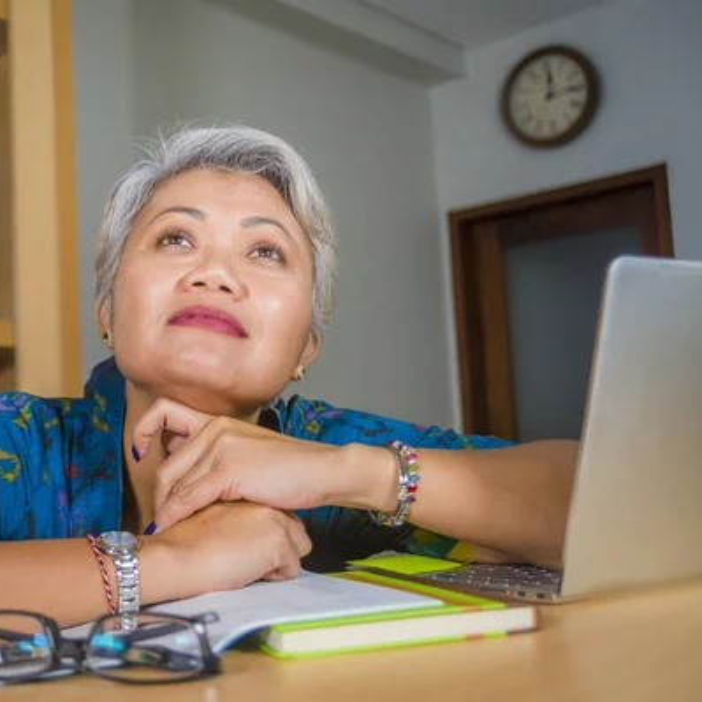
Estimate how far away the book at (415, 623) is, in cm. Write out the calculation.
Edge pixels: (256, 639), (536, 609)
Physical size ~ 19.2 cm
Apparent size = sqrt((536 - 256)**2 + (639 - 609)**2) = 282 px
Focal length ~ 920 px
Depth = focal length * physical size / apparent size = 920 * 19.2 / 282 = 62.6 cm
